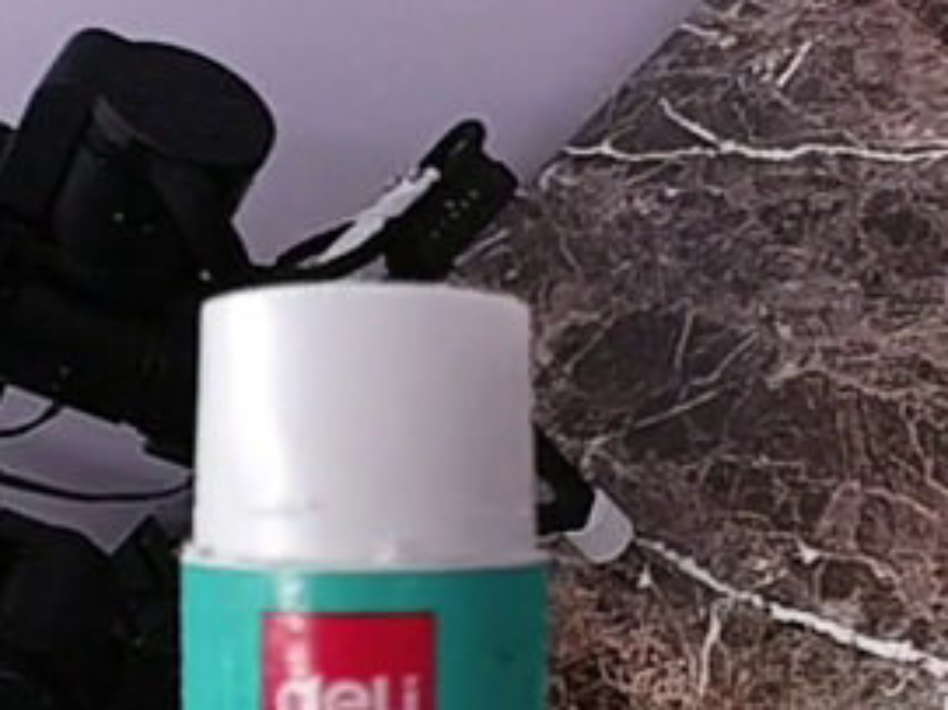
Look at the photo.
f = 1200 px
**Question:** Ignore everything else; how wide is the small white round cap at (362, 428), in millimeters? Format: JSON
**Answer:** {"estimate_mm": 20}

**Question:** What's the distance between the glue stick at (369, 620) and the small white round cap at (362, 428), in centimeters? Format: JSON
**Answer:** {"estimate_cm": 1.1}

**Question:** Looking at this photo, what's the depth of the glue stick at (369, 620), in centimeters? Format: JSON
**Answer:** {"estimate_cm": 6.7}

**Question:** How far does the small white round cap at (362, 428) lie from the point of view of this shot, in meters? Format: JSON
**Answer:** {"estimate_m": 0.068}

